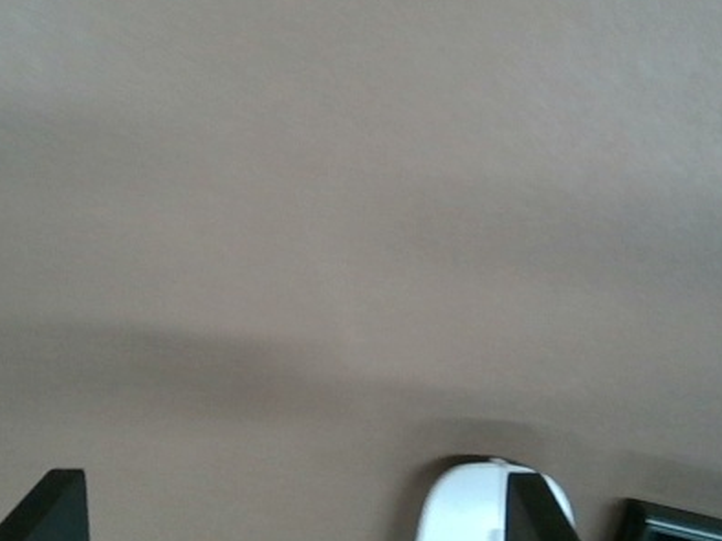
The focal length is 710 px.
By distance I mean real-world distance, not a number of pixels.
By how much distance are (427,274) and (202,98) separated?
0.10 m

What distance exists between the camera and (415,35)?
0.23 metres

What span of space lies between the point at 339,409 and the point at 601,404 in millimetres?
97

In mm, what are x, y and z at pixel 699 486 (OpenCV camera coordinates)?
(129, 83, 277)

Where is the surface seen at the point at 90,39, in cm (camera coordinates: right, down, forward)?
(-8.9, -7.6, 22.8)

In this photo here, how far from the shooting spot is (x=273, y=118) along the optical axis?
0.24 metres

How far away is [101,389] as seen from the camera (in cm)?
25.3

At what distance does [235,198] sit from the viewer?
9.52 inches

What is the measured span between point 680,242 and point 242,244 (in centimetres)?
15.6

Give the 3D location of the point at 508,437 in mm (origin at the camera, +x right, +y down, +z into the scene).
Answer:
(55, 62, 267)

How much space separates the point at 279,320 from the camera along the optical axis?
0.25 meters

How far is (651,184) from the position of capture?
0.823 feet

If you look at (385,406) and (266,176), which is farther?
(385,406)

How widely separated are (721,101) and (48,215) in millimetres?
235

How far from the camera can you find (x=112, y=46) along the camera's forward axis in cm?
22.9

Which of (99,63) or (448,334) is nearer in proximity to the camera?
(99,63)

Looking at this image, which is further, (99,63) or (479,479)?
(479,479)

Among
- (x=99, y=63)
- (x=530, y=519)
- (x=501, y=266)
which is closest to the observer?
(x=530, y=519)

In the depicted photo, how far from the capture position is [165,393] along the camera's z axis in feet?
0.83

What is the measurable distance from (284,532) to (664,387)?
151 mm

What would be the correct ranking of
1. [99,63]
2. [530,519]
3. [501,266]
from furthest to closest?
[501,266] → [99,63] → [530,519]

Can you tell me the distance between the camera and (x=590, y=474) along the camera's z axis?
273mm

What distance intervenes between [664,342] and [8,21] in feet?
0.83
